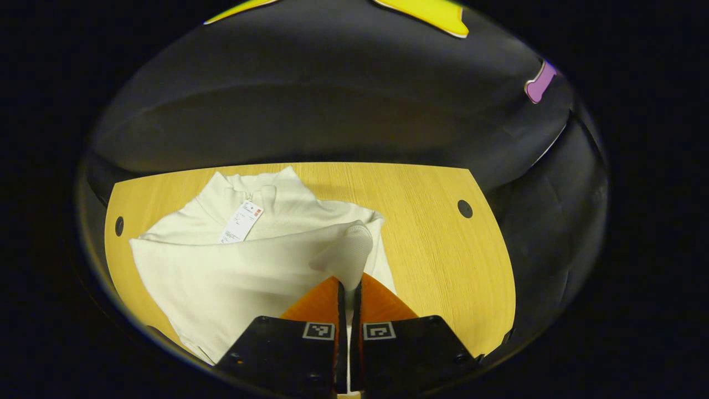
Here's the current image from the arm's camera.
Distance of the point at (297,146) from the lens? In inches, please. 12.8 inches
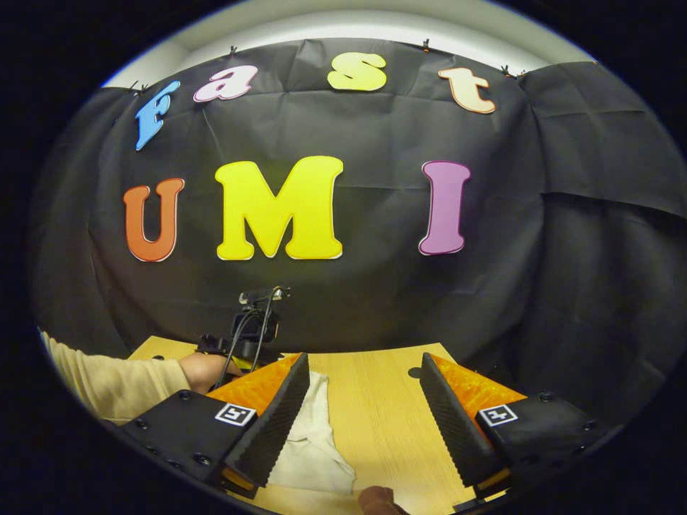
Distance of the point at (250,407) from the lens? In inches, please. 2.9 inches
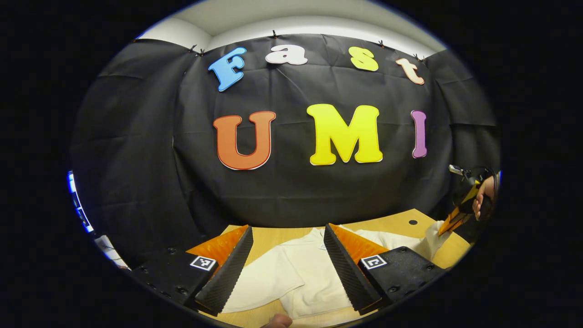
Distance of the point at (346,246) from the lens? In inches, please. 3.7 inches
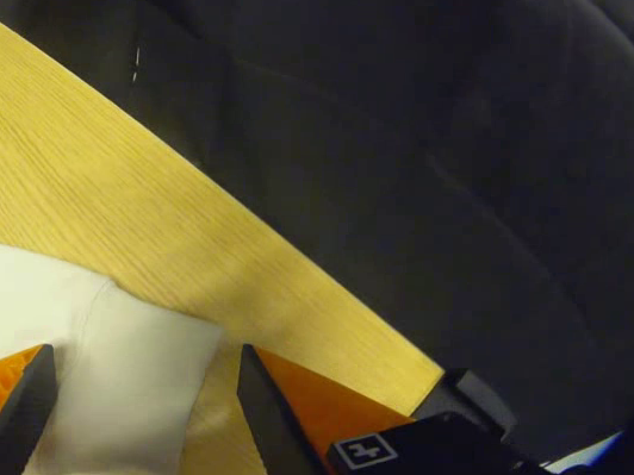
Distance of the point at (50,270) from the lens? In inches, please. 5.9 inches
